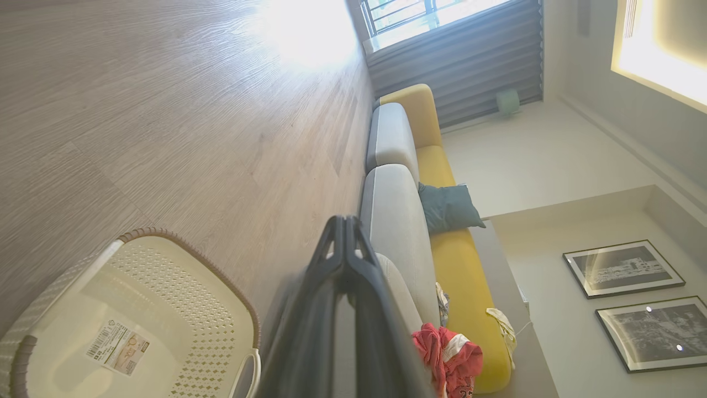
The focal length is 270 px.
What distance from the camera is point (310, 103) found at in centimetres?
130.2

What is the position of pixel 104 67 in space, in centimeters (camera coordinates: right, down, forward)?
(-43.2, -21.9, 45.5)

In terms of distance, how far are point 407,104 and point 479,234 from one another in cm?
145.4

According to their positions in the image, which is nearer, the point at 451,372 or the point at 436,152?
the point at 451,372

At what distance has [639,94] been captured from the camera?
2.140m

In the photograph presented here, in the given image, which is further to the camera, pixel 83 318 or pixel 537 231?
pixel 537 231

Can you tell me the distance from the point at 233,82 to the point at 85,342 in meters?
0.688

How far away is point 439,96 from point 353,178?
2.374 metres

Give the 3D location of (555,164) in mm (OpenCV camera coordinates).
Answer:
(1894, -252, 2444)

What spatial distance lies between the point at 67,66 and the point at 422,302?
1.203 meters

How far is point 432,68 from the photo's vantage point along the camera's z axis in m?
3.248

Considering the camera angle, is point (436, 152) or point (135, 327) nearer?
point (135, 327)

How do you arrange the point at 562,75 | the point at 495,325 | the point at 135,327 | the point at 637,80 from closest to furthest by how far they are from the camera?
1. the point at 135,327
2. the point at 495,325
3. the point at 637,80
4. the point at 562,75

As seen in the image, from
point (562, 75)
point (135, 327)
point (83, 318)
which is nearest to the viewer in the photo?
point (83, 318)

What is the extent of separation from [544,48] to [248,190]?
11.805 feet

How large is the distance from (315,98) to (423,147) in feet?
5.927

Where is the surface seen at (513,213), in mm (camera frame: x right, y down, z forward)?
(1373, 185, 2250)

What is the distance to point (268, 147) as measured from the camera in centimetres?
89.0

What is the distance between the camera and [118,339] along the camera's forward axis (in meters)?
0.388

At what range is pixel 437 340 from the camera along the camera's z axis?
584 mm

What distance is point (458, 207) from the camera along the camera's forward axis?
195.0 centimetres

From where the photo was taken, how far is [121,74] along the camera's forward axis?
0.483m

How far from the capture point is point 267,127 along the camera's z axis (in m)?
0.902
